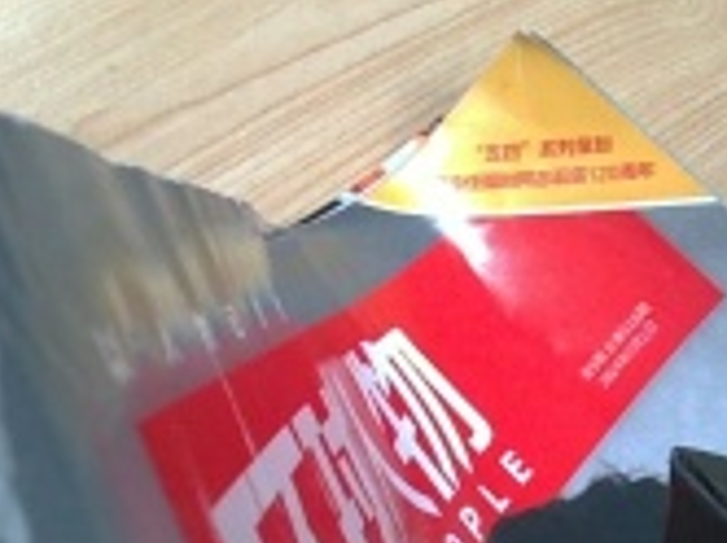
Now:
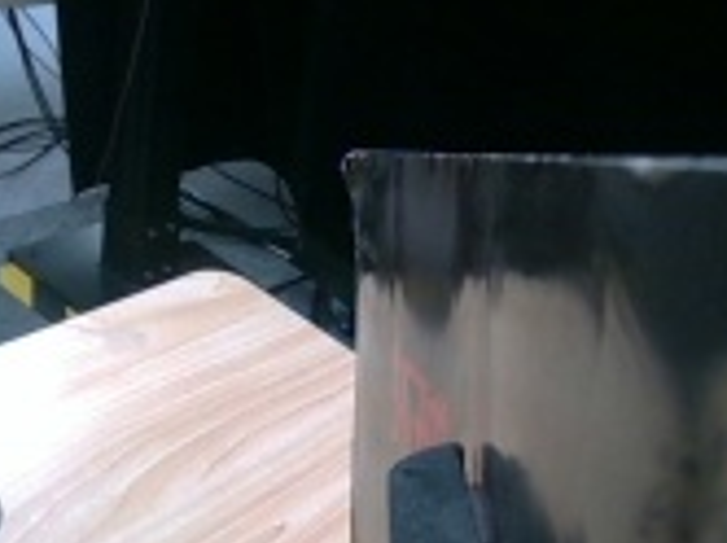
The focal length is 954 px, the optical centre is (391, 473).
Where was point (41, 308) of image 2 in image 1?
out of view
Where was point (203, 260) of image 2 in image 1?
out of view
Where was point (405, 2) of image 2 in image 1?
out of view
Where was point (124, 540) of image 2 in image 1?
out of view
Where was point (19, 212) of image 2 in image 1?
out of view
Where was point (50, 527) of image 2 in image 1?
out of view
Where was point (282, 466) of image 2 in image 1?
out of view
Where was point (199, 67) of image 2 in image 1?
out of view
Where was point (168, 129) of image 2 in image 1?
out of view
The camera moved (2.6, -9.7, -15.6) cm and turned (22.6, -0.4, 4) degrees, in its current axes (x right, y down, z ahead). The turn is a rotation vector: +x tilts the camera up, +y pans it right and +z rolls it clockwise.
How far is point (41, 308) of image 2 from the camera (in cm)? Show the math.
Same point in image 1: out of view, so can't triangulate
Depth ≈ 149.6 cm
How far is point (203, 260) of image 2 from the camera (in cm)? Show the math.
Same point in image 1: out of view, so can't triangulate
Depth ≈ 160.6 cm
